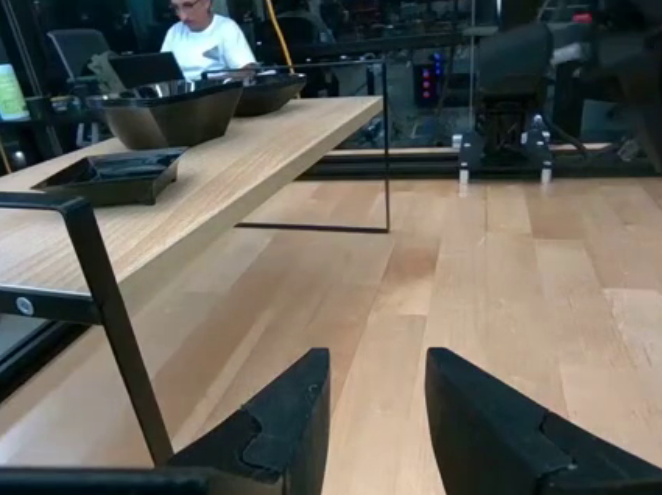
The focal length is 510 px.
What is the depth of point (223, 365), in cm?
37.4
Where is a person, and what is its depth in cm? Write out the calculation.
Pixel: (198, 30)
Edges: (162, 44), (238, 26)
Span in the image = √((238 − 162)² + (44 − 26)²) = 78 px
Real span ≈ 40.9 cm
Distance from the camera = focal length × real span ÷ span in the image = 510 × 40.9 ÷ 78 = 267.4 cm
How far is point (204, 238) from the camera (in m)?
0.226
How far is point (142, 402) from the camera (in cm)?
19.7
